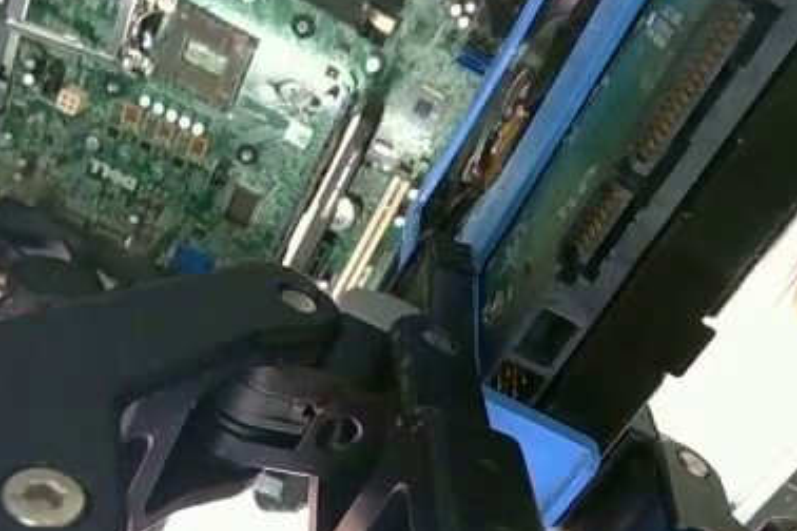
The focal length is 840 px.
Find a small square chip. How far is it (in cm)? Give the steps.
Pixel: (203, 57)
Endpoints: (168, 38), (243, 76)
Apparent size = √((243 − 168)² + (76 − 38)²) = 84 px
Real size ≈ 4.0 cm
Depth = focal length × real size ÷ apparent size = 840 × 4.0 ÷ 84 = 40.0 cm
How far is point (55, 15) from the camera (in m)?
0.410
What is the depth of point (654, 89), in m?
0.111
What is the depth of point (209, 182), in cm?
45.7
